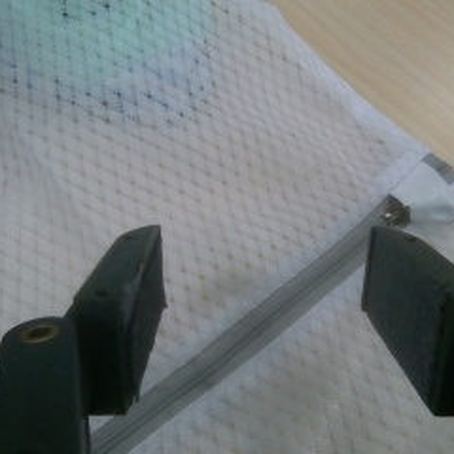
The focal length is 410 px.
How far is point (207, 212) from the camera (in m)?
0.179
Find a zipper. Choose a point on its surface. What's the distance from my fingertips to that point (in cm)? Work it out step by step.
Where the fingertips would meet: pixel (258, 250), depth ≈ 11.2 cm
Zipper: pixel (256, 330), depth ≈ 16.0 cm
Forward = object depth - fingertip depth = 16.0 - 11.2 = 4.8 cm
Right of the fingertips ≈ 0.3 cm
Down from the fingertips ≈ 3.4 cm
Straight-line distance = √(forward² + right² + down²) = √(4.8² + 0.3² + 3.4²) = 5.9 cm
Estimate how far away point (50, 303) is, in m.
0.158
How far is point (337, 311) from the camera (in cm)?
16.7
